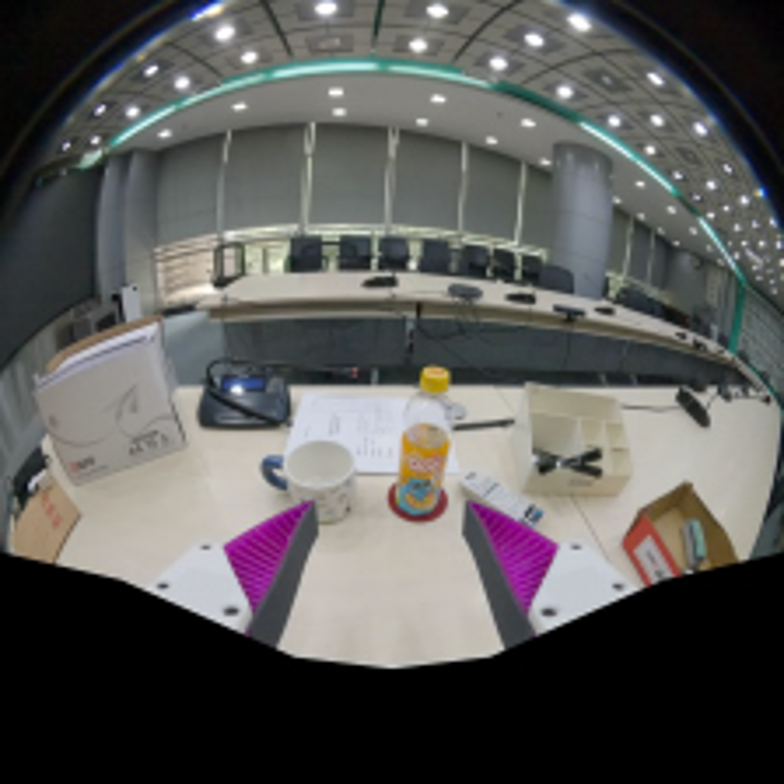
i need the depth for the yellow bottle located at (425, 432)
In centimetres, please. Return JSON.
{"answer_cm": 33.2}
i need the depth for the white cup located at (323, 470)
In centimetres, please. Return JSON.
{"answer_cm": 43.5}
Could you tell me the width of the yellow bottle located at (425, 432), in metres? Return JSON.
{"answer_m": 0.053}
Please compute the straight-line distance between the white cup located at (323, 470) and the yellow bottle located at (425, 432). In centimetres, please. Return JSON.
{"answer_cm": 18.6}
